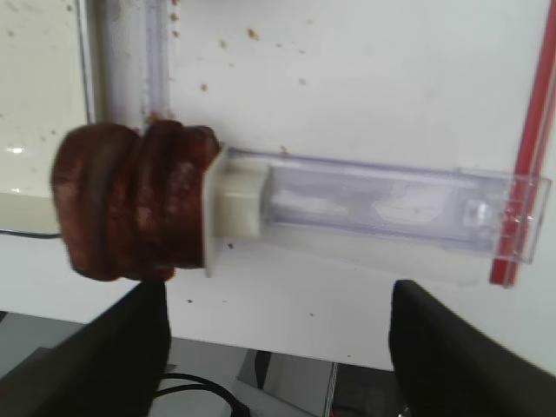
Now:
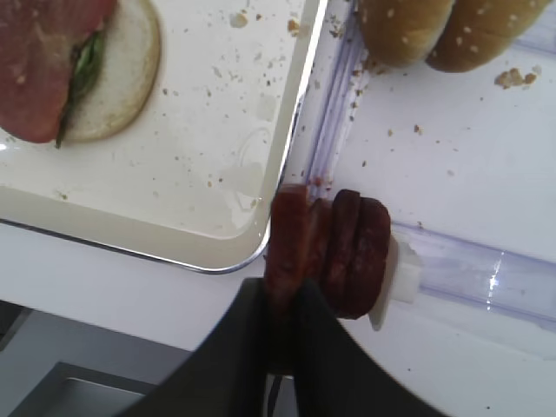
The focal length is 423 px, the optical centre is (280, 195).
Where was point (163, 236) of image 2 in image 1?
[5, 205]
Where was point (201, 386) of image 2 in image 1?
on the gripper
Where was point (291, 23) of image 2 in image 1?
out of view
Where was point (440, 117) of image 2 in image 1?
[277, 14]
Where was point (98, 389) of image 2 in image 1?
hidden
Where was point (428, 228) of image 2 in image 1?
[294, 152]
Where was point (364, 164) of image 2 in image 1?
[204, 88]
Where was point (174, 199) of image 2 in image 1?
[10, 162]
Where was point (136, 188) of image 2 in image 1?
out of view
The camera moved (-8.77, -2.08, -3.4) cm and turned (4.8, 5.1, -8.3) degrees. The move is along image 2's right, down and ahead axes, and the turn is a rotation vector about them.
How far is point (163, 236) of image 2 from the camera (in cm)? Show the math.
Match in image 1: (5, 205)
Lens distortion: small
Corrected for the turn = (5, 205) rotated by (-4.8, -5.1, 8.3) degrees = (-53, 197)
Shift in x = -53 - 163 = -216 px
Pixels from centre = -53 - 280 = -333 px
Depth = (focal length × move right - pixels from centre × move ahead) / shift = (423 × (-8.77) - (-333) × (-3.4)) / (-216) = (-3709.71 - 1132.2) / (-216) = -4841.91 / (-216) = 22.4 cm
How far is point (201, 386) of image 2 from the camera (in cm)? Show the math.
Match in image 1: it moves with the camera, so can't triangulate
Depth by eye ≈ 6.8 cm
